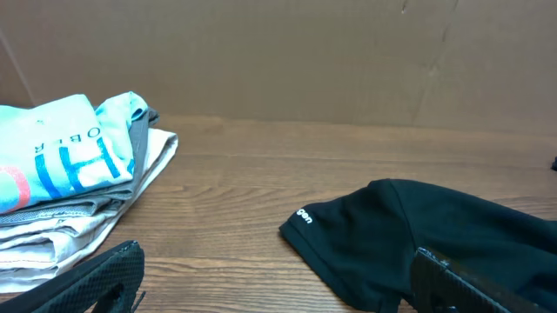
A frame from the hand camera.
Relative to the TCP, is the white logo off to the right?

Yes.

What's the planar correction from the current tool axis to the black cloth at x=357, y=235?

Right by 8.3 cm and down by 13.5 cm.

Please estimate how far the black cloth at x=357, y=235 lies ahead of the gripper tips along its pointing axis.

16.3 cm.

